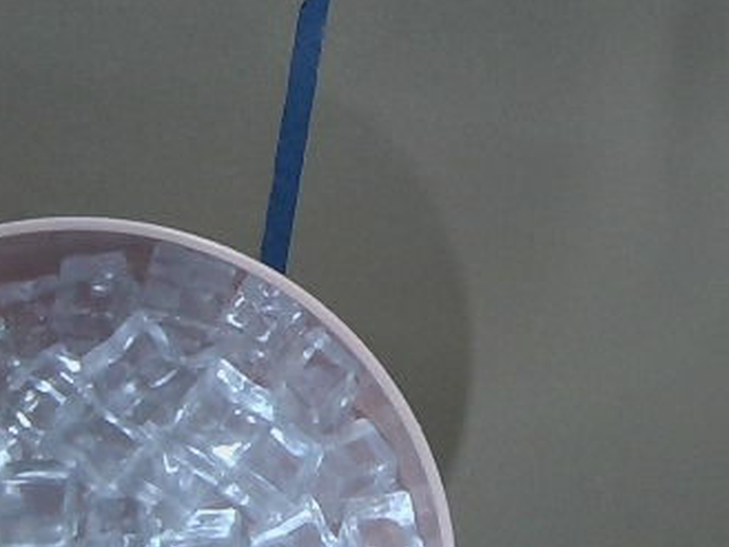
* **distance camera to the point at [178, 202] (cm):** 37.1
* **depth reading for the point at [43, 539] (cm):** 32.6
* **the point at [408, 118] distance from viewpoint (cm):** 36.4
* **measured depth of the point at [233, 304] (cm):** 30.7
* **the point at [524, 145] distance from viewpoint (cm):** 36.3
